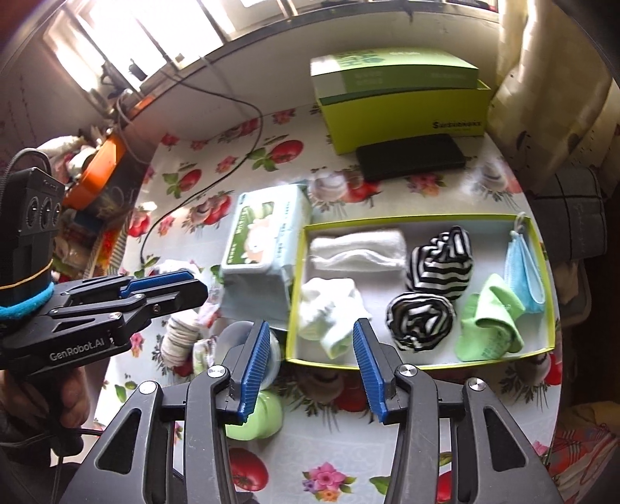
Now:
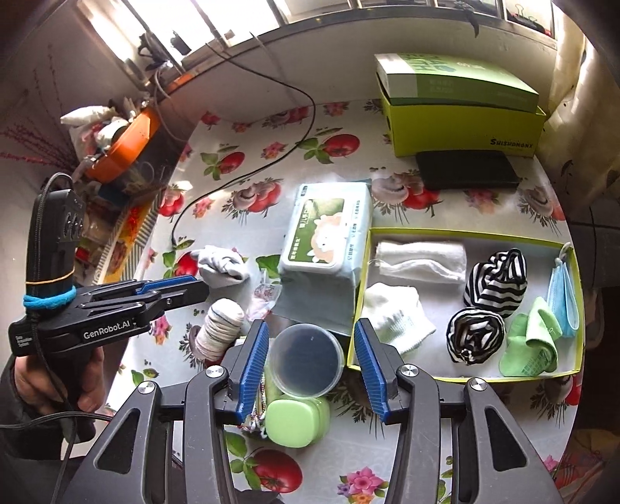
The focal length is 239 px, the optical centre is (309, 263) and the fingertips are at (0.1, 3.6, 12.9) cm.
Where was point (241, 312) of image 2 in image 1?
[197, 318]
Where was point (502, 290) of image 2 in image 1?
[444, 271]
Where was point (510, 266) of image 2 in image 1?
[451, 245]
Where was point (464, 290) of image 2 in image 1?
[406, 276]
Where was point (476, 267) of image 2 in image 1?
[415, 251]
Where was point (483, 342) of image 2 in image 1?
[428, 327]
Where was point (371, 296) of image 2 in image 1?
[306, 291]
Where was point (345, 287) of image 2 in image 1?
[277, 284]
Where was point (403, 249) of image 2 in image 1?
[336, 242]
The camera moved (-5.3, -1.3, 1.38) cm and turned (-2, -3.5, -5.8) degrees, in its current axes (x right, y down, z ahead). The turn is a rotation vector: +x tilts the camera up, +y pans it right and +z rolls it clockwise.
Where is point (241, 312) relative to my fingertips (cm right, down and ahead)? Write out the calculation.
In image 1: (197, 318)
Lens distortion: too large to triangulate
Depth by eye ≈ 27.9 cm
Right of the camera ≈ -8.4 cm
Down from the camera ≈ 6.0 cm
From the fingertips = (right, down, depth) - fingertips = (-8.4, 6.0, 27.9) - (0.1, 3.6, 12.9) = (-8.5, 2.4, 15.0) cm
Would the fingertips close on that exact spot? no
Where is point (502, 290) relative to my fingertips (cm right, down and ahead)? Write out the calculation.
In image 1: (444, 271)
Lens distortion: too large to triangulate
Depth by eye ≈ 17.7 cm
Right of the camera ≈ 18.9 cm
Down from the camera ≈ 2.7 cm
From the fingertips = (right, down, depth) - fingertips = (18.9, 2.7, 17.7) - (0.1, 3.6, 12.9) = (18.8, -0.9, 4.8) cm
Would the fingertips close on that exact spot? no
